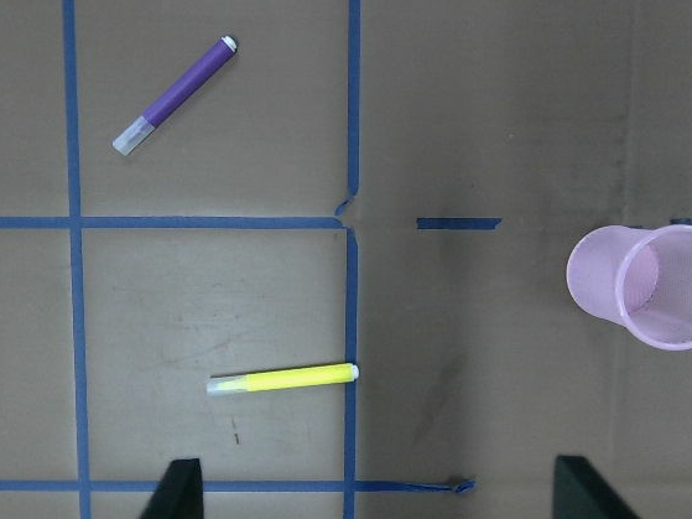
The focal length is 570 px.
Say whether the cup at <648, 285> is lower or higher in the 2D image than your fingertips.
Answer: Higher.
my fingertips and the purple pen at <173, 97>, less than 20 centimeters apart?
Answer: No.
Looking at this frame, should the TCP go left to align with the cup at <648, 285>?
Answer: No.
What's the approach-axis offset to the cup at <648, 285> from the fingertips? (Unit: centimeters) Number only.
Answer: 34.2
